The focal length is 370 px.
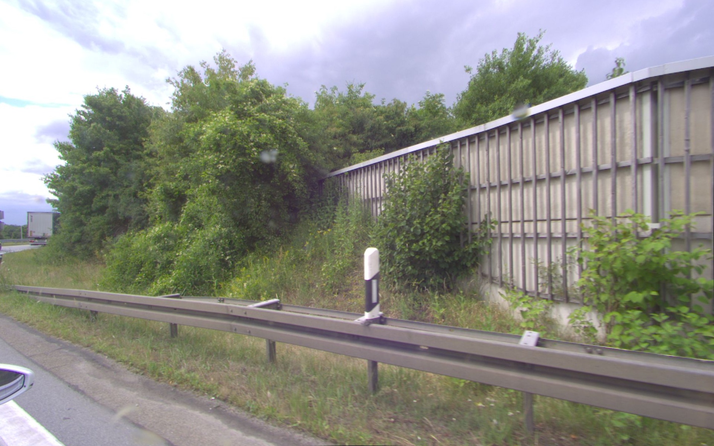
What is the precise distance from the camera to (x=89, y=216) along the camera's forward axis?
18026 millimetres

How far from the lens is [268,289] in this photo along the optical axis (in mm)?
7860

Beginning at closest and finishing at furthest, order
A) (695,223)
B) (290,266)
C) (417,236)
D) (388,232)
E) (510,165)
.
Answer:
(695,223) → (510,165) → (417,236) → (388,232) → (290,266)

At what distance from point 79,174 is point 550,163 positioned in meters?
21.2

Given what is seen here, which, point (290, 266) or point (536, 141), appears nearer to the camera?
point (536, 141)

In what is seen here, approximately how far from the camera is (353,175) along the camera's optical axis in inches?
387

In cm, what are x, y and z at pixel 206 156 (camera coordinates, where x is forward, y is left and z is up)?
(914, 376, 176)

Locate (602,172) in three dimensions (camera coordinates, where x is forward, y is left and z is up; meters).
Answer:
(4.28, -2.88, 0.65)

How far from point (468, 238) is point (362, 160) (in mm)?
4721

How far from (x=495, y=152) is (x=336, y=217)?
458 cm

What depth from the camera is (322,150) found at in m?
10.8

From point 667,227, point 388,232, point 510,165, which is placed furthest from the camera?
point 388,232

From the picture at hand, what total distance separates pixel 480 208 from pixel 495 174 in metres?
0.59

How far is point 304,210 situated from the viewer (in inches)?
427

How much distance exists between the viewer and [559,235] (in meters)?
4.78

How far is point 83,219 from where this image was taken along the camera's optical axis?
18.3 metres

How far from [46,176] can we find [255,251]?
15072 millimetres

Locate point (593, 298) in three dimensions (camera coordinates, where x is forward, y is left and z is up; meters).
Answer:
(4.41, -2.85, -0.80)

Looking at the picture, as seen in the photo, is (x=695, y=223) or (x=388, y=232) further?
(x=388, y=232)

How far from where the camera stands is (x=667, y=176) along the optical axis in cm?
374

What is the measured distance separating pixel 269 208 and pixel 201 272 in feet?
7.74

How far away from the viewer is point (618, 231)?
13.0 feet

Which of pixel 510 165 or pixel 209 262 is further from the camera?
pixel 209 262
